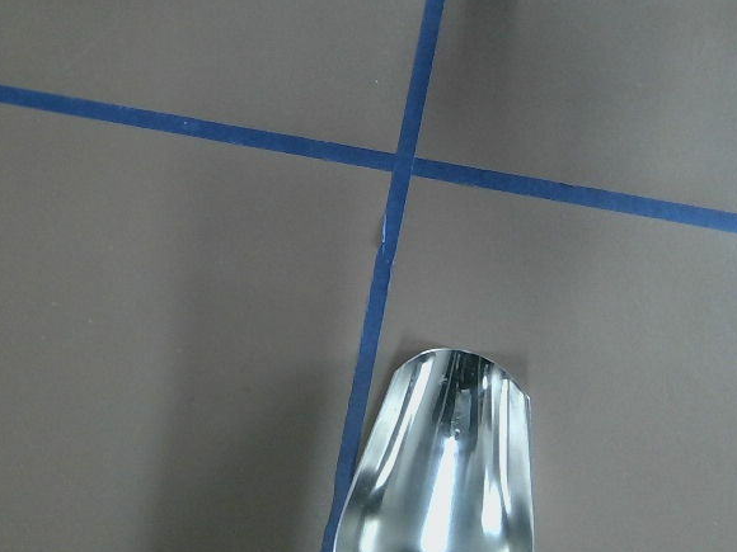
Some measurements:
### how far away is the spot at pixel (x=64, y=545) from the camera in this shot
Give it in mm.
Roughly 341 mm from the viewpoint.

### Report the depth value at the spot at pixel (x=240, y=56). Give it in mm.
Depth: 323 mm.

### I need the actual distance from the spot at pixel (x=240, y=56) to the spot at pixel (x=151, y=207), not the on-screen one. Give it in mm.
That's roughly 97 mm.

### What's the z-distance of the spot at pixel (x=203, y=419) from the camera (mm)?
Around 333 mm.

